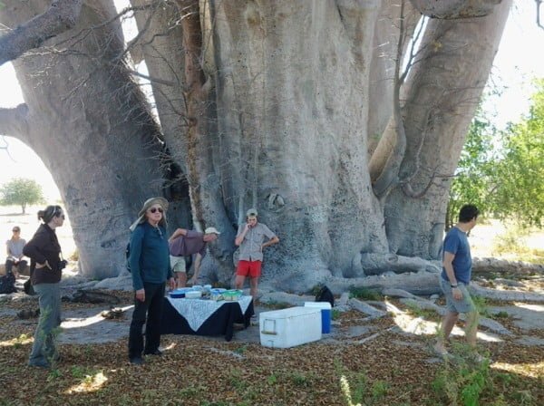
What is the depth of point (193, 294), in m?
7.71
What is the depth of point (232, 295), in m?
7.66
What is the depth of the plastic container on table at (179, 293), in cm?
775.0
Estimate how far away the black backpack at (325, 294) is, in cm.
862.5
